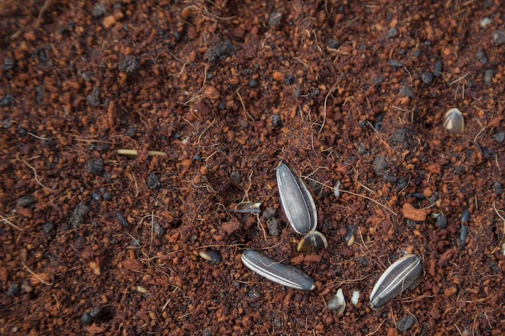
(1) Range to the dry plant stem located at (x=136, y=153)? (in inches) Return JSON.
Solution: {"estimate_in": 4.5}
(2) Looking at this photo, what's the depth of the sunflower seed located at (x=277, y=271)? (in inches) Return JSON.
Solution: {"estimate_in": 4.4}
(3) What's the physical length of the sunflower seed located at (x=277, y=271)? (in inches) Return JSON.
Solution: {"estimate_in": 0.6}
